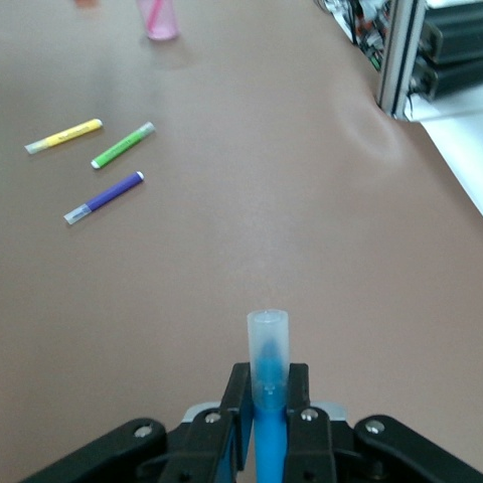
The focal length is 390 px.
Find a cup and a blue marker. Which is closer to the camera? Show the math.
Cup: at (158, 24), depth ≈ 91.5 cm
Blue marker: at (268, 324), depth ≈ 14.8 cm
Compare the depths: 14.8 < 91.5
Closer to the camera: blue marker
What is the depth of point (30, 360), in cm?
44.6
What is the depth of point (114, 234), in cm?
56.2
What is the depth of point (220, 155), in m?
0.67
